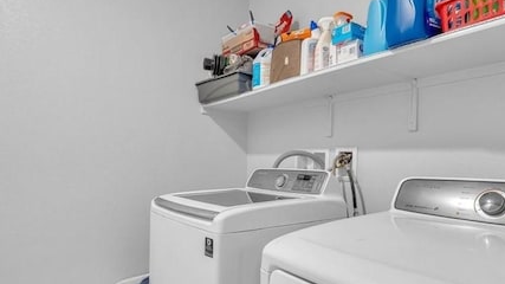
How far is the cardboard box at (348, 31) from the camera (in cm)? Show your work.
Endpoints: (331, 34), (365, 29)
True span ≈ 15.0 cm
Apparent span = √((365 − 331)² + (34 − 29)²) = 34 px
Focal length ≈ 310 px
Distance = focal length × true span ÷ apparent span = 310 × 15.0 ÷ 34 = 136.8 cm
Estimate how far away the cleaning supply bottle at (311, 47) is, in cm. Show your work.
Endpoints: (313, 20), (305, 74)
True span ≈ 26.9 cm
Apparent span = √((313 − 305)² + (74 − 20)²) = 55 px
Distance = focal length × true span ÷ apparent span = 310 × 26.9 ÷ 55 = 151.6 cm
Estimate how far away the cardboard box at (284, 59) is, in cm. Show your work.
Endpoints: (285, 41), (285, 79)
True span ≈ 20.0 cm
Apparent span = 79 − 41 = 38 px
Distance = focal length × true span ÷ apparent span = 310 × 20.0 ÷ 38 = 163.2 cm
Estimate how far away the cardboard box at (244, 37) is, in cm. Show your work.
Endpoints: (221, 41), (274, 37)
True span ≈ 34.8 cm
Apparent span = √((274 − 221)² + (41 − 37)²) = 53 px
Distance = focal length × true span ÷ apparent span = 310 × 34.8 ÷ 53 = 203.5 cm
